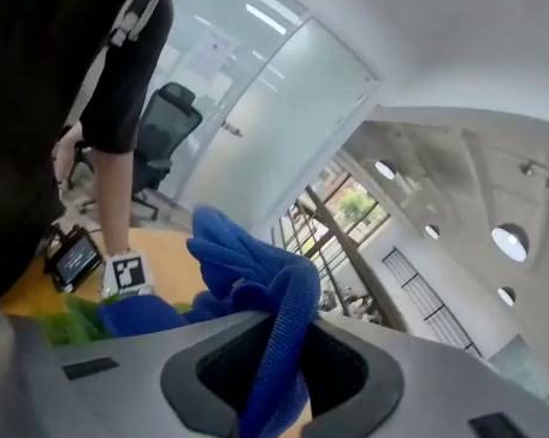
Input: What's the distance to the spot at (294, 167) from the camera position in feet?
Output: 5.9
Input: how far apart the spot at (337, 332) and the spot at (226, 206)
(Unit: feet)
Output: 6.6
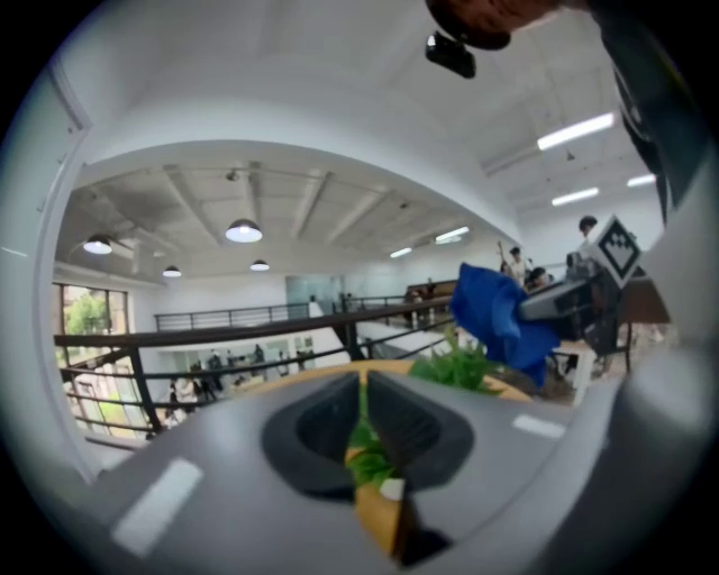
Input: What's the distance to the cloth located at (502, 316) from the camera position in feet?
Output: 0.5
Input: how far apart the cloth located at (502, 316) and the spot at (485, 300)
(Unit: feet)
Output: 0.1
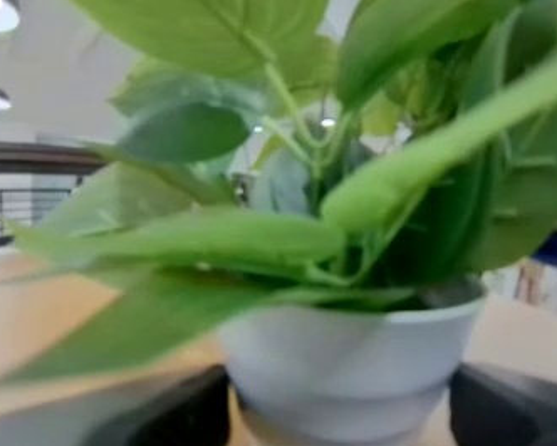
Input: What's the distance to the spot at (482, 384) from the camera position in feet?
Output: 0.2
